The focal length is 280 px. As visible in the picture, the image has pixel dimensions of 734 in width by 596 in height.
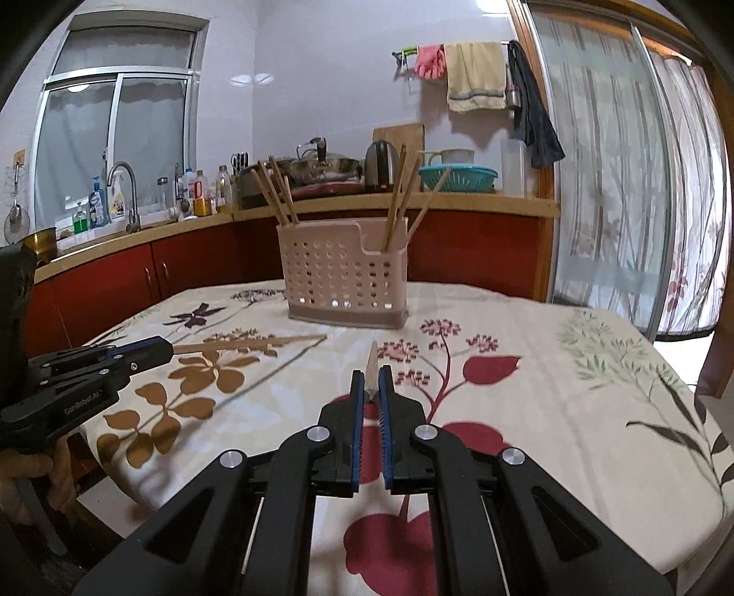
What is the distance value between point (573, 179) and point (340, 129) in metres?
1.20

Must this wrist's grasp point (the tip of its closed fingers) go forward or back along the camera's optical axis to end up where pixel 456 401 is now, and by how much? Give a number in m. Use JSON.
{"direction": "forward", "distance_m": 0.110}

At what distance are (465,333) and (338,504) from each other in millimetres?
278

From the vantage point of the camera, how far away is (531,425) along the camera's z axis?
195mm

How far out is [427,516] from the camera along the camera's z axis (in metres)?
0.14

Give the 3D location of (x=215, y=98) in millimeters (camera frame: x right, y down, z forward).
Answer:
(-987, -1350, 1214)

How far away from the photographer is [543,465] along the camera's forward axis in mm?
155

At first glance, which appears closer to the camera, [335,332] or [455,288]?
[335,332]

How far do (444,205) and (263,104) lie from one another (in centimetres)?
165.5

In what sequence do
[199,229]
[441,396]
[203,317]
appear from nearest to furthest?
[441,396]
[203,317]
[199,229]

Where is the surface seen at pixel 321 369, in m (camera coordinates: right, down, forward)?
(-0.053, 0.066, 0.301)

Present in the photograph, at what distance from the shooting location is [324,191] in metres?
0.94

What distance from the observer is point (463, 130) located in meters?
0.99

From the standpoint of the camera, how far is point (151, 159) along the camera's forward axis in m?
1.15

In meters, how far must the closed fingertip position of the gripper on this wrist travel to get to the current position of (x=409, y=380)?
0.16

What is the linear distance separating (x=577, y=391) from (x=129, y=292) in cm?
112.3

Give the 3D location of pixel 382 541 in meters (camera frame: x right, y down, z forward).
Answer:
(0.007, 0.135, 0.122)

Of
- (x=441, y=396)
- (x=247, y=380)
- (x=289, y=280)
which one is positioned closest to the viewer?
(x=441, y=396)

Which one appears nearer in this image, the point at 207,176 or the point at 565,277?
the point at 565,277

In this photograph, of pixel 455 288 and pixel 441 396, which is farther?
pixel 455 288

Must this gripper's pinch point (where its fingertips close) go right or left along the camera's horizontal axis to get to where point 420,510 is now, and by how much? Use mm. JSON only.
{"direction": "right", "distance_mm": 31}

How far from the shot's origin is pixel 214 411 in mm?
229

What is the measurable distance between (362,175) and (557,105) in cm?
106.0

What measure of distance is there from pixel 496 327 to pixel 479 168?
684mm

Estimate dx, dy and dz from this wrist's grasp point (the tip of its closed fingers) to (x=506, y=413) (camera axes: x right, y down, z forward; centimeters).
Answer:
(11.9, 5.5, 8.7)

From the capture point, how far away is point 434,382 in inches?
10.63

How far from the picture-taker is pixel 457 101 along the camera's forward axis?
893 millimetres
